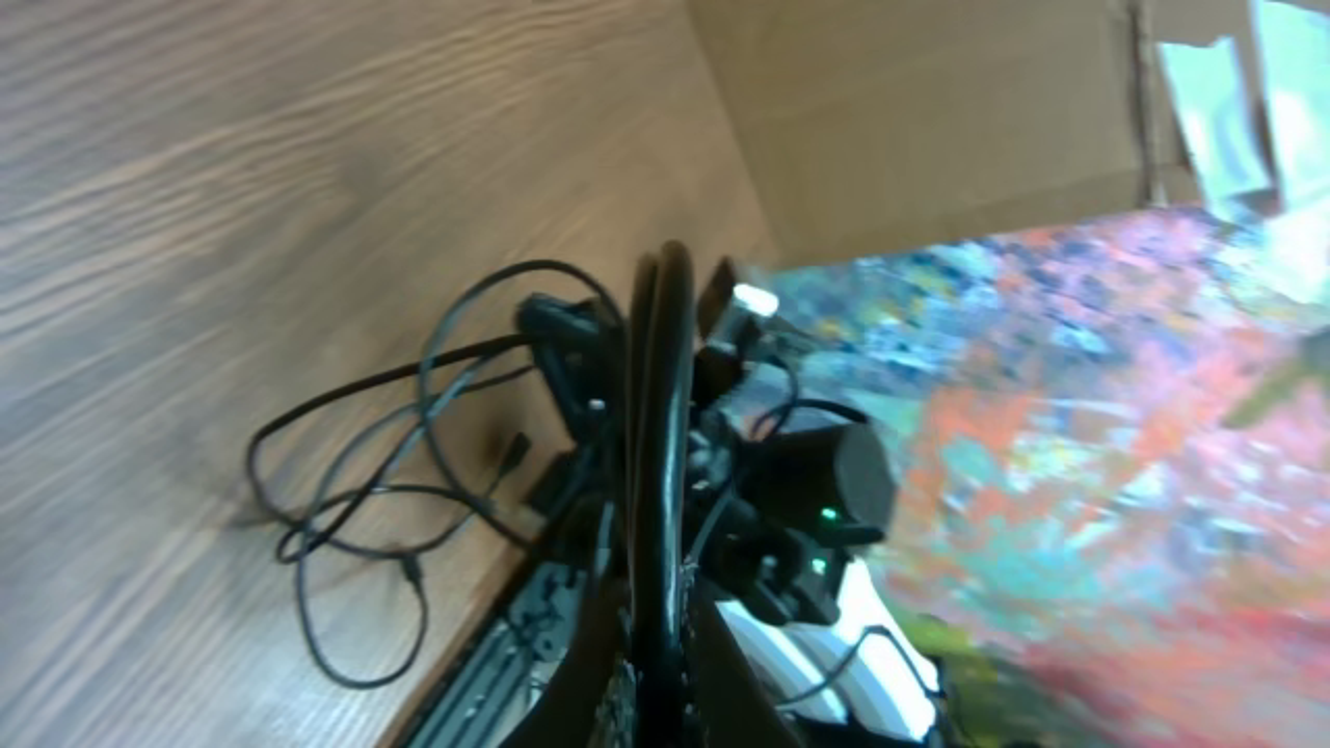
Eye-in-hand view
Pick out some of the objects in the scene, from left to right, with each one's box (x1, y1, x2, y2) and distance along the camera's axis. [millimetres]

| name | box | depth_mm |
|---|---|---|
| cardboard box | [692, 0, 1259, 264] | 825 |
| colorful painted sheet | [777, 210, 1330, 748] | 961 |

